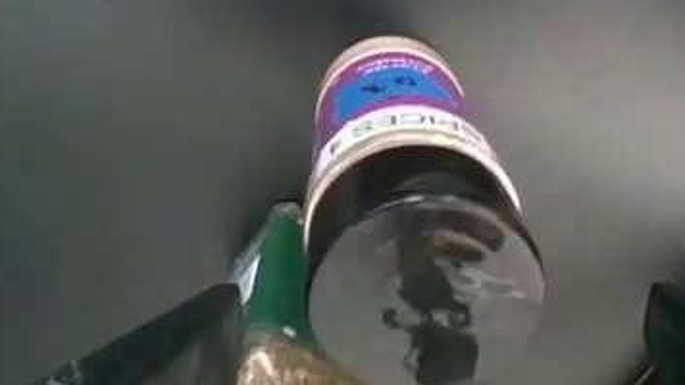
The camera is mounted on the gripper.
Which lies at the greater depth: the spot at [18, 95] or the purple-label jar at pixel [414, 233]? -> the spot at [18, 95]
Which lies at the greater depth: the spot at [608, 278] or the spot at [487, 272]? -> the spot at [608, 278]
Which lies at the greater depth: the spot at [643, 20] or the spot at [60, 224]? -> the spot at [60, 224]
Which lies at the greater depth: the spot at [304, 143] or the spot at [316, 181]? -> the spot at [304, 143]
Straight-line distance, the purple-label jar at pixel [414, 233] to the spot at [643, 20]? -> approximately 13.9 centimetres
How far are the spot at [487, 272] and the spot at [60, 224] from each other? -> approximately 17.8 centimetres
